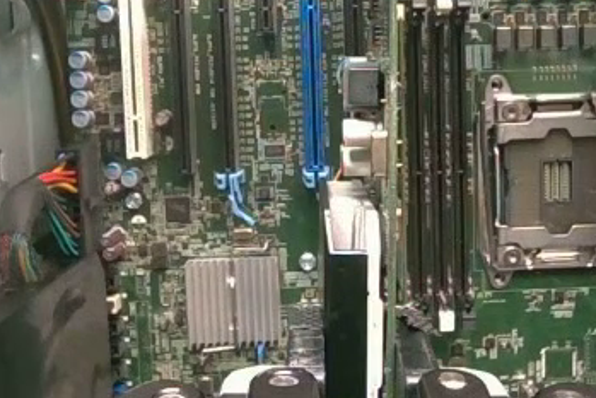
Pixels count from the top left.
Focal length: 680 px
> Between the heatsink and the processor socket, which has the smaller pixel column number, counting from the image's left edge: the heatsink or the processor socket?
the heatsink
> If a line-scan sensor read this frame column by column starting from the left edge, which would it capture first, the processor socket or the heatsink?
the heatsink
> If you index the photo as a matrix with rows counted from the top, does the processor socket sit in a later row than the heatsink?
no
